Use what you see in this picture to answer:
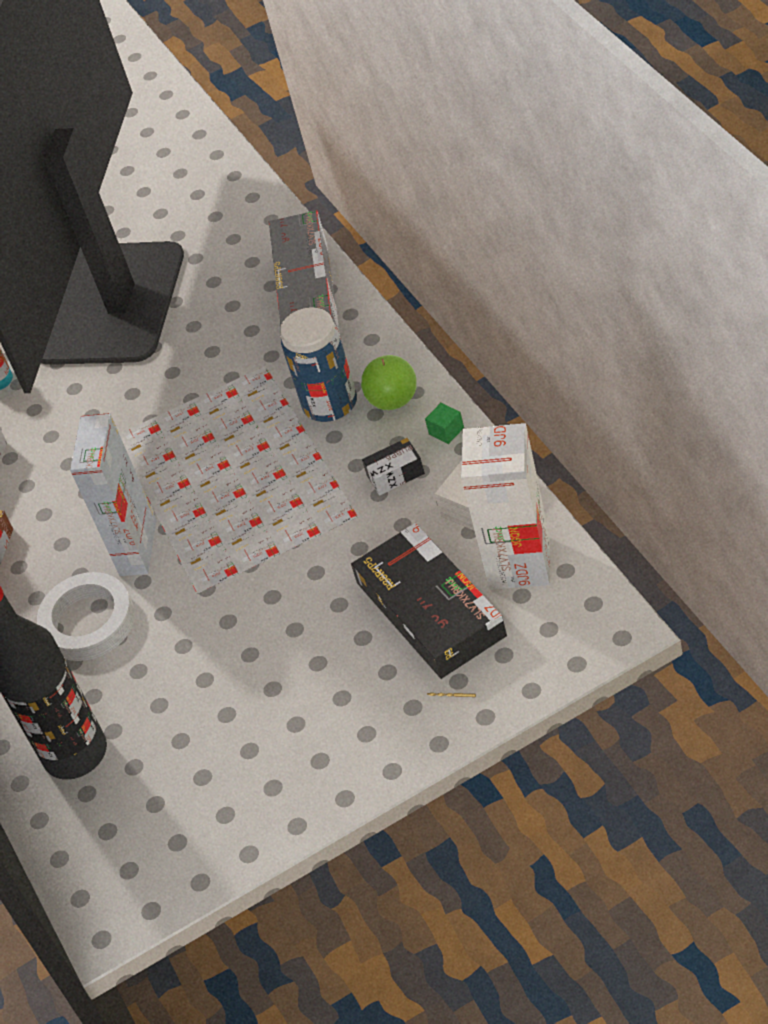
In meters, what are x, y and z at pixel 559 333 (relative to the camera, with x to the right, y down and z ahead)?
(0.260, -0.264, 3.105)

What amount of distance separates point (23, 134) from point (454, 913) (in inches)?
48.21

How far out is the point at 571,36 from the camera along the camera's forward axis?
249.4 centimetres

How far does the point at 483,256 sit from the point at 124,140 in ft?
1.954

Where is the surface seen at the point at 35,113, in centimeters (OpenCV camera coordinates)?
(-42.4, -48.4, 254.9)

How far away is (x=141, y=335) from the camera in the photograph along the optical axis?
2.733 meters

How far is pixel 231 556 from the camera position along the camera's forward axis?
8.112 feet

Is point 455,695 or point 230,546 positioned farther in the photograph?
point 230,546

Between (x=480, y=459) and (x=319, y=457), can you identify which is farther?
(x=319, y=457)

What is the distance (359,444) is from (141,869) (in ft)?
2.003

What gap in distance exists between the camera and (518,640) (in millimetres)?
2314

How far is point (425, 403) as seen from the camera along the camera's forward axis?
8.434 ft

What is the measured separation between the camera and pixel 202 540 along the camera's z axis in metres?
2.497

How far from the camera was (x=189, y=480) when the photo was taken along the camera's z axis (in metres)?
2.564

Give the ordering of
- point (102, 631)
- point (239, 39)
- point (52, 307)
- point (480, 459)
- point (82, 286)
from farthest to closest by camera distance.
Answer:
point (239, 39)
point (82, 286)
point (52, 307)
point (102, 631)
point (480, 459)

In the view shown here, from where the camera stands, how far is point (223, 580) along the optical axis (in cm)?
245.1

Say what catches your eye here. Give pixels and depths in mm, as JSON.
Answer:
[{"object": "jar", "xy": [318, 364], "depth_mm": 2499}]

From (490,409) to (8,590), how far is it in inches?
48.97
